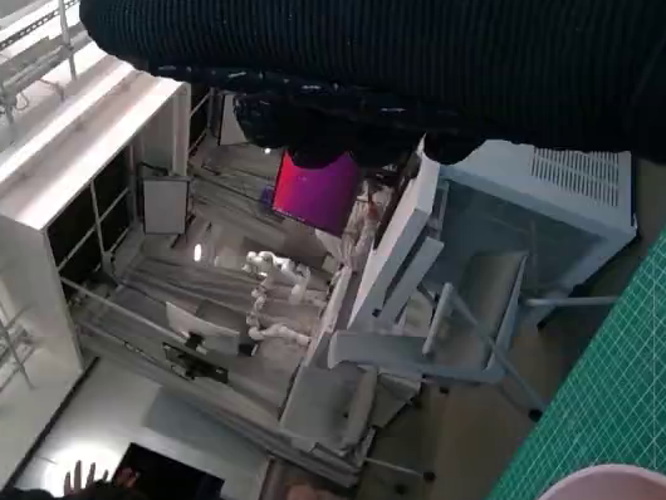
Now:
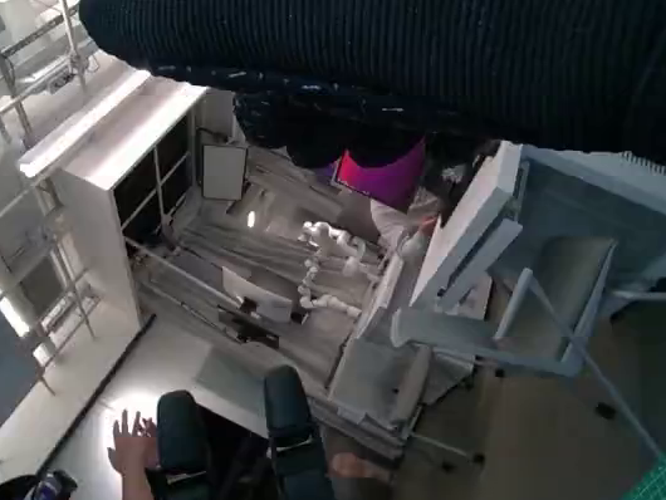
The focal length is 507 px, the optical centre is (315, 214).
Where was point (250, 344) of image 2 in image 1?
[199, 381]
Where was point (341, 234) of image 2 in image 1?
[285, 262]
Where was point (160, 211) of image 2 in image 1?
[100, 249]
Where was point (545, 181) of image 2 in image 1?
[469, 200]
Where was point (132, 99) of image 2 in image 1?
[66, 135]
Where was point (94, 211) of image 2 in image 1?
[27, 252]
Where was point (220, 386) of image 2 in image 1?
[169, 427]
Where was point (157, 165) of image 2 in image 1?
[95, 201]
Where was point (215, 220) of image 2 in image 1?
[159, 255]
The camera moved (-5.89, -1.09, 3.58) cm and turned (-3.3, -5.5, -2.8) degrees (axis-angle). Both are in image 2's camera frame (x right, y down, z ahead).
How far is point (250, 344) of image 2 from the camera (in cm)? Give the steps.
Same point in image 1: (199, 381)
Lens distortion: small
Without the rotation = (199, 381) rotated by (3.3, 5.5, 2.8) degrees = (244, 342)
Parallax in x = 244 - 250 = -6 px, too small to triangulate
Estimated depth ≈ 430.9 cm
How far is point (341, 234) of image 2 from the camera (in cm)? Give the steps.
Same point in image 1: (285, 262)
Lens distortion: small
Without the rotation = (285, 262) rotated by (3.3, 5.5, 2.8) degrees = (332, 232)
Parallax in x = 332 - 341 = -9 px, too small to triangulate
Estimated depth ≈ 362.1 cm
